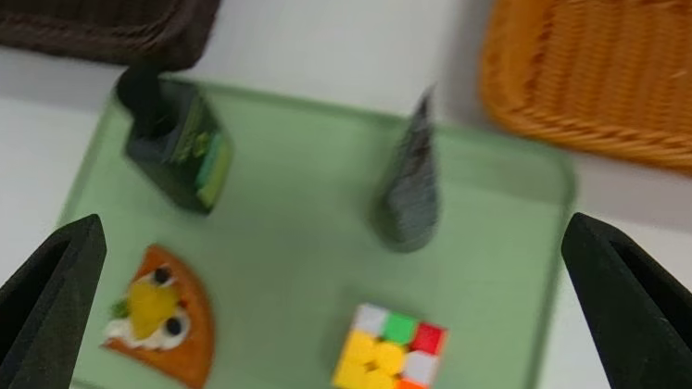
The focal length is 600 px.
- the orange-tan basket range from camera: 44.1 cm.
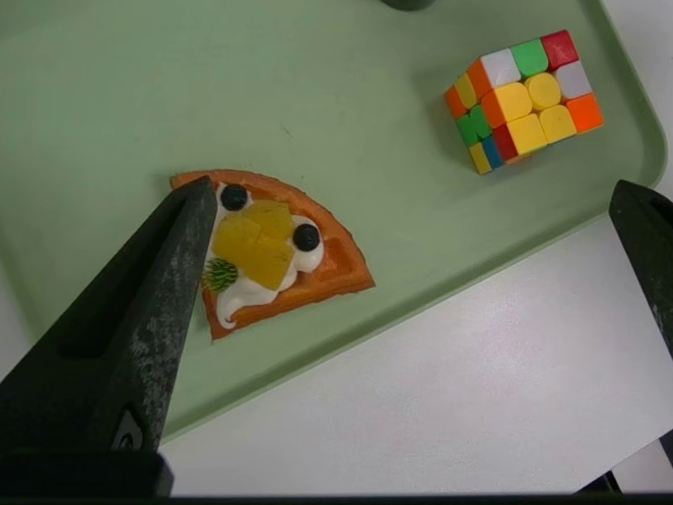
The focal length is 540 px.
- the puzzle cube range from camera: 27.4 cm.
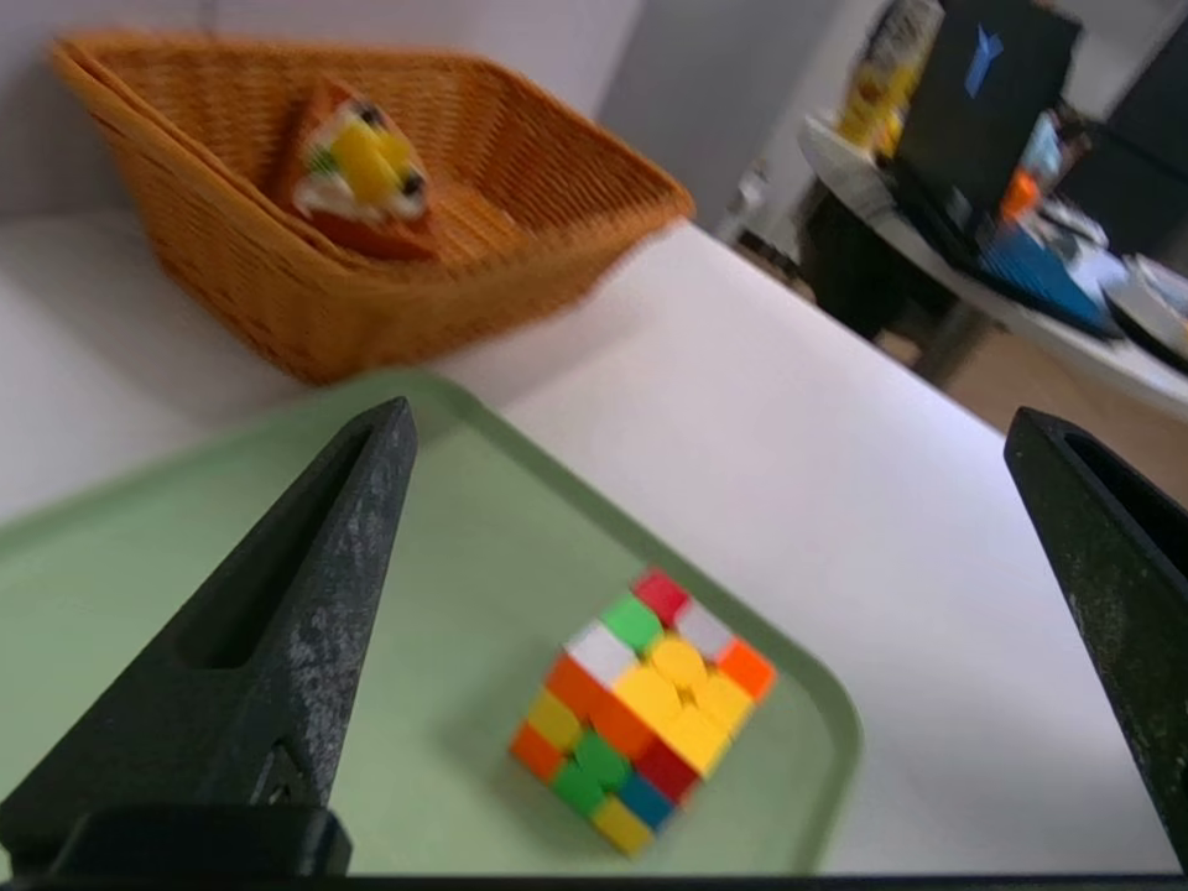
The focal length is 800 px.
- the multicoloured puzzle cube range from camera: 24.3 cm.
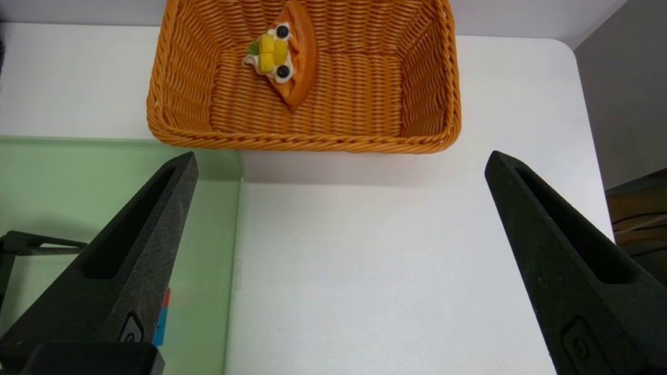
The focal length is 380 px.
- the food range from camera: 38.0 cm.
